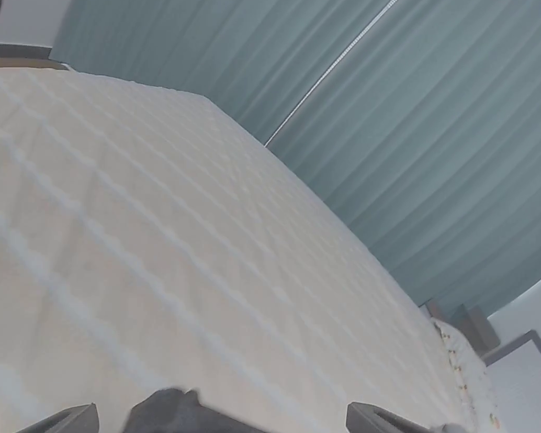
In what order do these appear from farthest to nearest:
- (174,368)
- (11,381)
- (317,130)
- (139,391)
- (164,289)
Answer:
(317,130), (164,289), (174,368), (139,391), (11,381)

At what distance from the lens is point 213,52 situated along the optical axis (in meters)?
1.415

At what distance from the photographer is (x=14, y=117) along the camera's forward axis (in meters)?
0.268

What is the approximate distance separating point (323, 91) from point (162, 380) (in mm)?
1446

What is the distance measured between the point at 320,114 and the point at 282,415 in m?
1.381

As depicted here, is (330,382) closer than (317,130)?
Yes

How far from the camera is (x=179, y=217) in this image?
0.359m

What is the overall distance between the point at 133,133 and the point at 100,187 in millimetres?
202

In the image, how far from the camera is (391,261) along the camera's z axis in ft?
4.966

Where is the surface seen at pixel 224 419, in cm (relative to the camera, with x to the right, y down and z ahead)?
(-3.4, 16.9, 18.4)

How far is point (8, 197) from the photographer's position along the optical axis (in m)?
0.188

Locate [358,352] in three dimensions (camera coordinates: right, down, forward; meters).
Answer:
(0.169, 0.237, 0.450)

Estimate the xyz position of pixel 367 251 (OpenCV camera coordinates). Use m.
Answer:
(0.408, 0.136, 1.133)

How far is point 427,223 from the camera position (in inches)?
56.25

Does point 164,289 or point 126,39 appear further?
point 126,39

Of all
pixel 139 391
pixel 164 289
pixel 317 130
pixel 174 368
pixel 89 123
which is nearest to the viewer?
pixel 139 391

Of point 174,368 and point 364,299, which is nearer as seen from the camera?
point 174,368

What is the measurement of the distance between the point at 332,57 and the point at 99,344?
1.516 meters

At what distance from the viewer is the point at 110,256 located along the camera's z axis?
0.760ft

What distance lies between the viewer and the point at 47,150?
0.888ft

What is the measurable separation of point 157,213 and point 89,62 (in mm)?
2128

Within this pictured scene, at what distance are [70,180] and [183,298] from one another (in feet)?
0.631

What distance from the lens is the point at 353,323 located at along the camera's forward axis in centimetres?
52.0
